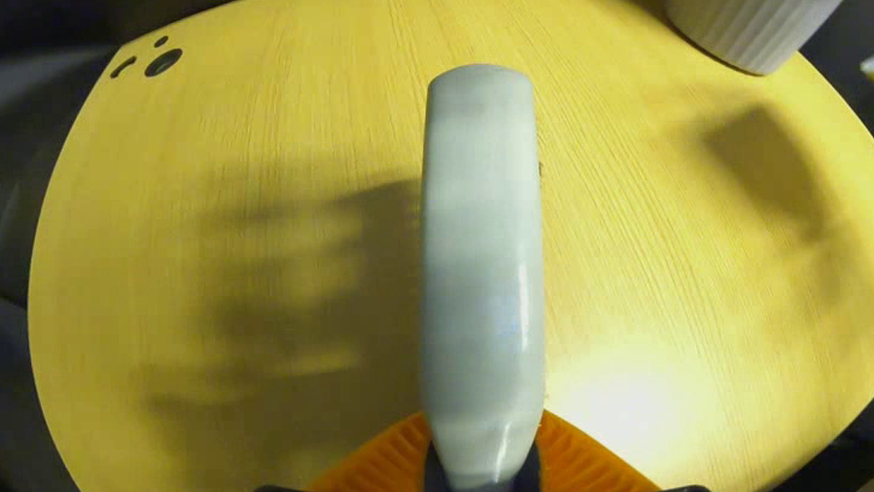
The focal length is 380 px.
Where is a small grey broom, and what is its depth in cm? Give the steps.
Position in the image: (481, 253)
Edges: (421, 363), (545, 363)
Size in pixels = 545 - 421 = 124 px
True size: about 3.1 cm
Distance = focal length * true size / size in pixels = 380 * 3.1 / 124 = 9.5 cm
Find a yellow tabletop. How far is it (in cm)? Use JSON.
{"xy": [247, 193], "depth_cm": 20.4}
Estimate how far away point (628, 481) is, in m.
0.075
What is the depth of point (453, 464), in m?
0.085
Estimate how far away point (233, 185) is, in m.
0.204
